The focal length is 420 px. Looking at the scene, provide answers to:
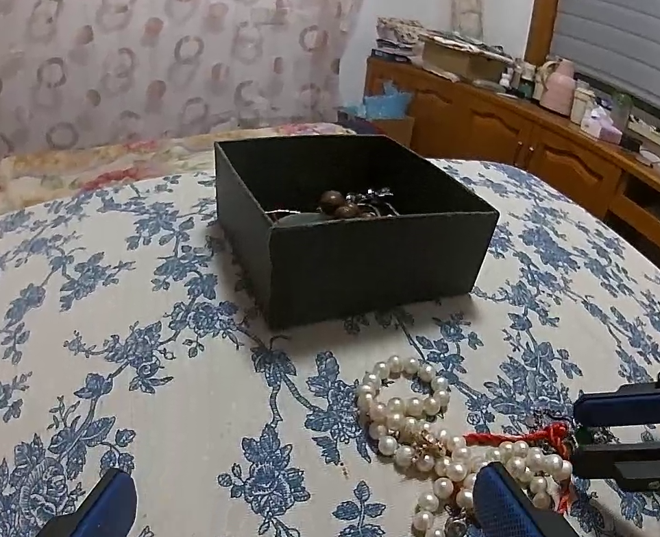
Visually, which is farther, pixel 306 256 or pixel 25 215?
pixel 25 215

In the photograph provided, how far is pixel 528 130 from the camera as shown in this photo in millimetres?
1405

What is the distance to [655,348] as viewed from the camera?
235 millimetres

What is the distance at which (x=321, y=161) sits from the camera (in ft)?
0.97

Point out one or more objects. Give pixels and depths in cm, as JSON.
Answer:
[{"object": "cluttered wooden sideboard", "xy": [546, 117], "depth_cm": 135.6}]

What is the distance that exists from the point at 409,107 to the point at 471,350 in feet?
6.47

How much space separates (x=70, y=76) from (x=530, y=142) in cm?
193.3

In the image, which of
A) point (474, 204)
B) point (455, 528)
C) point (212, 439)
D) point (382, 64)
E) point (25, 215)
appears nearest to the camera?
point (455, 528)

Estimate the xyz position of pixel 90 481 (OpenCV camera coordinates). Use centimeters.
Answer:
(-8.9, 7.5, 12.3)

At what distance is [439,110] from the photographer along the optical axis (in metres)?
1.79

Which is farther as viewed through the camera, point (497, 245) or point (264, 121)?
point (264, 121)

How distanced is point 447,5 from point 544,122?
1.12 m

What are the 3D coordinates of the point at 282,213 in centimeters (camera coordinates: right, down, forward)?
(-3.1, -3.7, 28.1)

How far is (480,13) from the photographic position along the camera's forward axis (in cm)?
182.8

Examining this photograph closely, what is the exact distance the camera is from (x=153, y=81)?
68.77 inches

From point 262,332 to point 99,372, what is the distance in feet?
0.27

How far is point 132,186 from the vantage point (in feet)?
1.09

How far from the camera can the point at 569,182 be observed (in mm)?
1282
